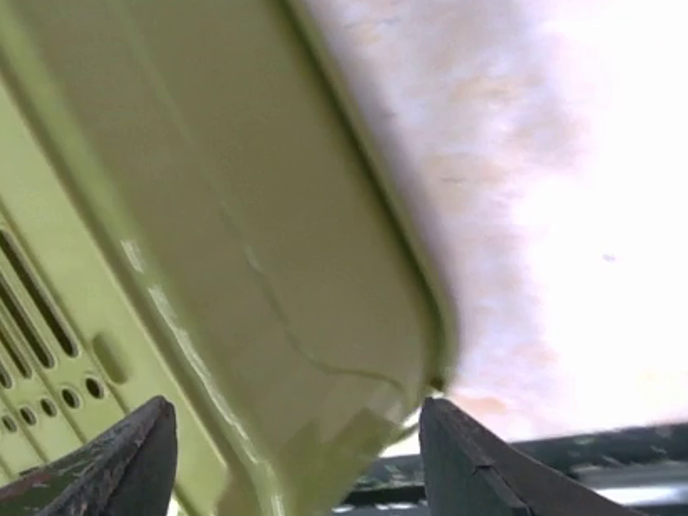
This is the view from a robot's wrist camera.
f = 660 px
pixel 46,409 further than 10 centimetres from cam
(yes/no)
Yes.

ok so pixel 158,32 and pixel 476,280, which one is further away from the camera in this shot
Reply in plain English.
Pixel 476,280 is deeper.

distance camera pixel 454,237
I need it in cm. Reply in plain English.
Somewhere near 31.8 centimetres.

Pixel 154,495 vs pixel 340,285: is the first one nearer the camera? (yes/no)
Yes.

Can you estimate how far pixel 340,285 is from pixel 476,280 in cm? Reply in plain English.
About 8.2 centimetres, straight-line.

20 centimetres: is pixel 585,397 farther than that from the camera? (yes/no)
Yes.

